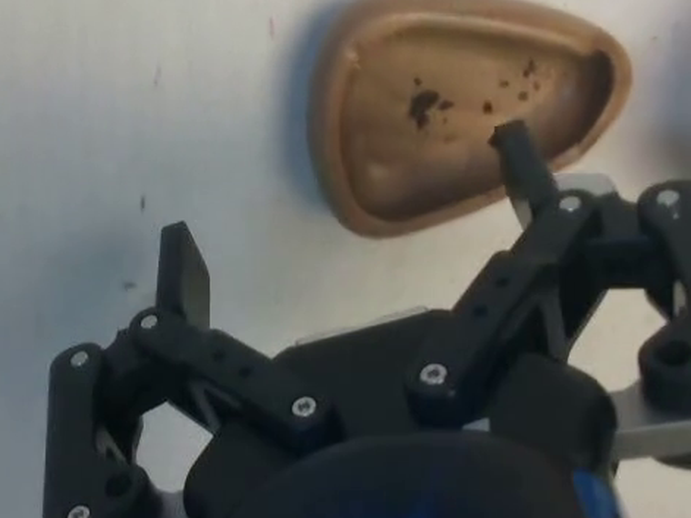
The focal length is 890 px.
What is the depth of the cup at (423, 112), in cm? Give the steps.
Actual size ≈ 9.8 cm
Edges: (311, 112), (619, 112)
Apparent size = 619 - 311 = 308 px
Depth = focal length * actual size / apparent size = 890 * 9.8 / 308 = 28.3 cm
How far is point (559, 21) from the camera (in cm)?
26.6
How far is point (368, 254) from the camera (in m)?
0.316
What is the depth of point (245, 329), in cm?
33.1
